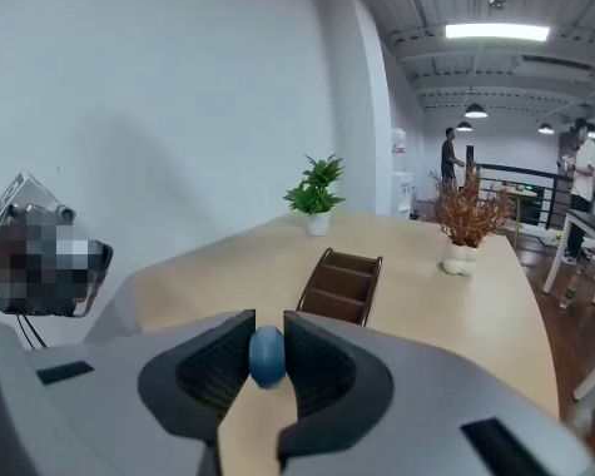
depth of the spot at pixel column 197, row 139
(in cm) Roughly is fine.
55
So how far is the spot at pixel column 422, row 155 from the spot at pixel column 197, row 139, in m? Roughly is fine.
4.27
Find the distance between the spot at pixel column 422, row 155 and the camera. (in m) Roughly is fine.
3.36
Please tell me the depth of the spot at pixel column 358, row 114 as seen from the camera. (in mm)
1089
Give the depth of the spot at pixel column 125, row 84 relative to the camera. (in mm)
326
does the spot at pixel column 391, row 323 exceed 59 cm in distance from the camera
no
